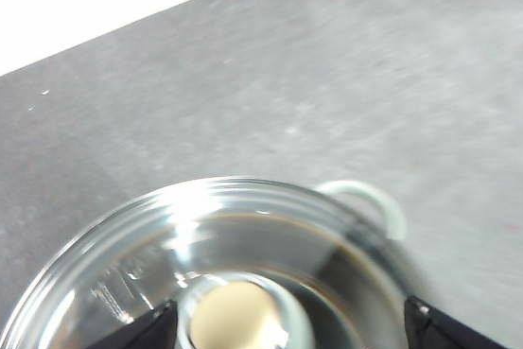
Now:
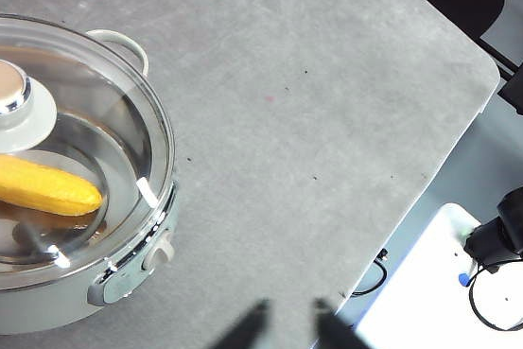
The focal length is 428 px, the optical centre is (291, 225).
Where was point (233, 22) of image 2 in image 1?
[456, 131]
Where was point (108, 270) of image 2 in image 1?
out of view
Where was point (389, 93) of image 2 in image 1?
out of view
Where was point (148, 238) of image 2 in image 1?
out of view
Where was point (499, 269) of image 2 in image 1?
out of view
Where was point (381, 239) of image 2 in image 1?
out of view
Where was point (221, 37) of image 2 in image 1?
[445, 151]
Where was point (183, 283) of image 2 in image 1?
out of view
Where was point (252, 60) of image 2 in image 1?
[486, 176]
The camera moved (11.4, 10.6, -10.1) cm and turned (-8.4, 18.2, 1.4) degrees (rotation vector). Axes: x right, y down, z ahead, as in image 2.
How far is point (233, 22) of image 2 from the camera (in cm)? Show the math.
Match in image 1: (456, 131)
Lens distortion: small
Corrected for the turn = (456, 131) rotated by (8.4, -18.2, -1.4) degrees = (313, 69)
Parallax in x = 313 - 233 = 80 px
Pixels from centre = 313 - 291 = 22 px
Depth = (focal length * move right - pixels from centre * move ahead) / parallax = (428 * 11.4 - 22 * (-10.1)) / 80 = (4879.2 - (-222.2)) / 80 = 5101.4 / 80 = 63.8 cm
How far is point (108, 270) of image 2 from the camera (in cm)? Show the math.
Match in image 1: out of view, so can't triangulate
Depth by eye: about 33.0 cm
